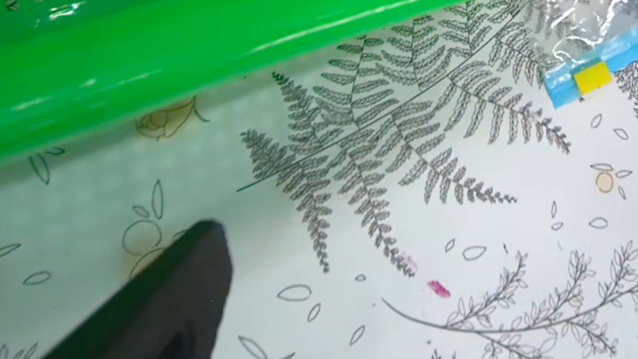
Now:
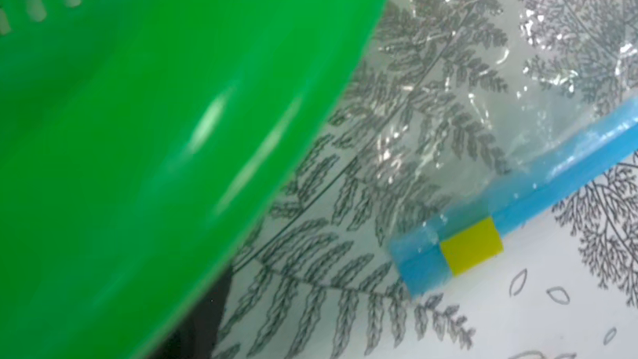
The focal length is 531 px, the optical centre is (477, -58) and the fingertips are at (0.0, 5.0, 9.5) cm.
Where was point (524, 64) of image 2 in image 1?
out of view
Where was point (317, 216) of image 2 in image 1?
[480, 59]
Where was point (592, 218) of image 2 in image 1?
out of view
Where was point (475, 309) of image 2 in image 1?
[570, 131]
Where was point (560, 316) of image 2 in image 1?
[622, 146]
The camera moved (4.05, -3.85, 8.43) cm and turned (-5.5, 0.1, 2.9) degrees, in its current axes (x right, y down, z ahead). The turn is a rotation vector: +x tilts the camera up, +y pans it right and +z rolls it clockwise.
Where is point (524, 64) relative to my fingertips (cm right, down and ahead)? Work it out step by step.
Same point in image 1: out of view, so can't triangulate
Depth ≈ 15.3 cm
Right of the camera ≈ 1.4 cm
Down from the camera ≈ 3.3 cm
Offset = (right, down, depth) − fingertips = (1.4, 3.3, 15.3) − (0.0, 5.0, 9.5) = (1.4, -1.7, 5.8) cm
Between the fingers? no
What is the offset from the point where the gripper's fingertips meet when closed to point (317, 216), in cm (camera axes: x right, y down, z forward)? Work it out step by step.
Same point in image 1: (480, 59)
Lens distortion: small
Corrected for the turn = (480, 59) rotated by (5.5, -0.1, -2.9) degrees = (484, 6)
Shift in y = 6 − 216 = -210 px
Pixels from centre = 6 − (-58) = 64 px
Depth = (focal length × move down − pixels from centre × move ahead) / shift = (531 × (-3.85) − 64 × 8.43) / (-210) = (-2044.35 − 539.52) / (-210) = -2583.87 / (-210) = 12.3 cm
Right of the camera ≈ -3.7 cm
Down from the camera ≈ 6.0 cm
Offset = (right, down, depth) − fingertips = (-3.7, 6.0, 12.3) − (0.0, 5.0, 9.5) = (-3.7, 1.0, 2.8) cm
Between the fingers? no
